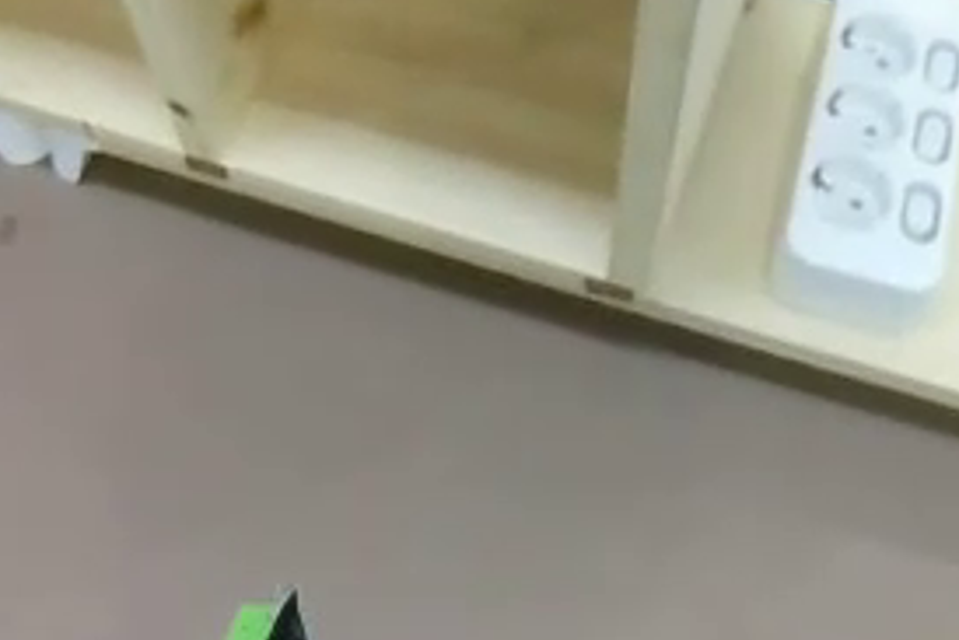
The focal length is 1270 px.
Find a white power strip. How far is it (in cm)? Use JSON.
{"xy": [862, 250], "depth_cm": 51.9}
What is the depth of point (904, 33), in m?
0.58
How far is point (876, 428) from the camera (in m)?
0.58
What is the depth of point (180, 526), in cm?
53.0
